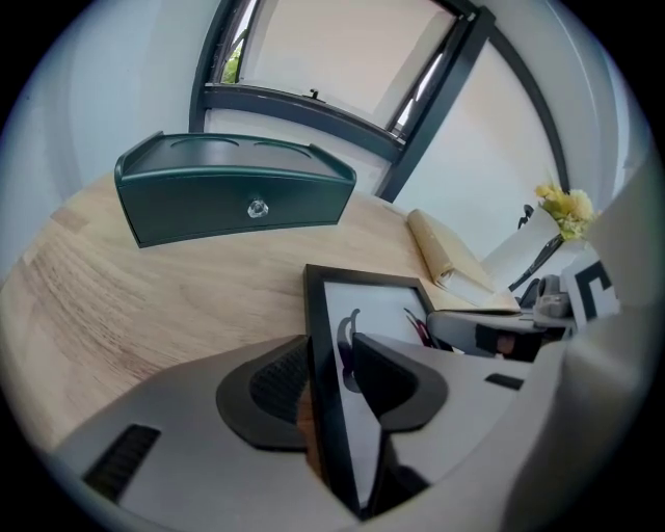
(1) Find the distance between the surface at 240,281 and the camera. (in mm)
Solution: 117
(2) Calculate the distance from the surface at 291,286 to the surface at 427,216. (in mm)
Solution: 362
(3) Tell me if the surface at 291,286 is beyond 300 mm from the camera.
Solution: Nope
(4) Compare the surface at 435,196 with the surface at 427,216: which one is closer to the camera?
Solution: surface at 427,216
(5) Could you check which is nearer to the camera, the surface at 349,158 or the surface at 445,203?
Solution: surface at 349,158
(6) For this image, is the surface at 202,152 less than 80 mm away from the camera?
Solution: Nope
